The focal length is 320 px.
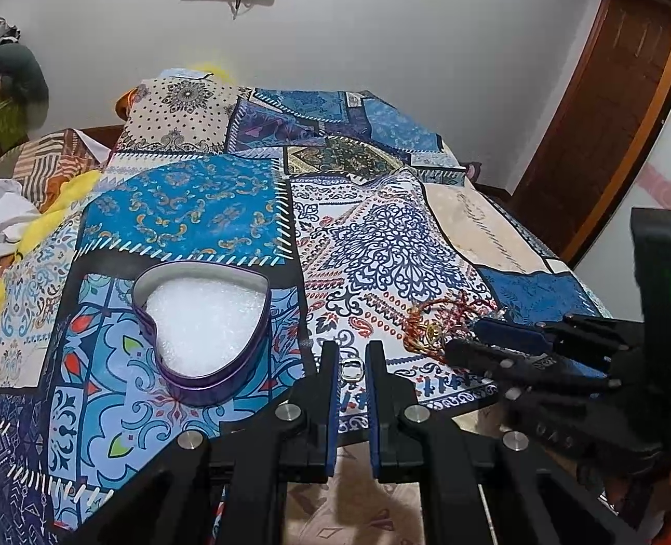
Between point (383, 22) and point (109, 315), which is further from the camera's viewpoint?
point (383, 22)

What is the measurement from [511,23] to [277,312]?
78.17 inches

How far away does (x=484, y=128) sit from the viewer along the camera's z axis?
66.99 inches

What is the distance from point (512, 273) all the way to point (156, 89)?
696 mm

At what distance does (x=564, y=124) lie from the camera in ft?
4.965

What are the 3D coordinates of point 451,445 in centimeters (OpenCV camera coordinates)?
(2.7, 4.1, 6.4)

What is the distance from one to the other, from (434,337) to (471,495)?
16.7 cm

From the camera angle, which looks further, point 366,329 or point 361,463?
point 366,329

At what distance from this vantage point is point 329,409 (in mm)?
82

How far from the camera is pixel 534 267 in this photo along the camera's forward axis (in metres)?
0.348

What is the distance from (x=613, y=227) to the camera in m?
0.894

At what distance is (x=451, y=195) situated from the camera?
0.419m

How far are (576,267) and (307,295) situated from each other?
134.9 centimetres

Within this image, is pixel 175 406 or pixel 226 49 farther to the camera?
pixel 226 49

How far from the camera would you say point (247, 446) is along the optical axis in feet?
0.217

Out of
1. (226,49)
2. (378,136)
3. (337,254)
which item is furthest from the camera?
(226,49)

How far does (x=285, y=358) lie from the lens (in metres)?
0.183

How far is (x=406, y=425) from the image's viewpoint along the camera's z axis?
7.4 cm

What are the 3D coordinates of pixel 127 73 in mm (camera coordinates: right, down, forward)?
(-957, -886, 1000)

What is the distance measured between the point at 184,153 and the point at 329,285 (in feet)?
1.418

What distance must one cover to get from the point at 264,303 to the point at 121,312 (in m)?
0.114

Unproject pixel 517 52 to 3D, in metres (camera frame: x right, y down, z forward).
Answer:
(1.048, -1.308, 1.315)

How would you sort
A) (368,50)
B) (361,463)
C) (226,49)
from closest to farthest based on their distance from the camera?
(361,463) < (226,49) < (368,50)
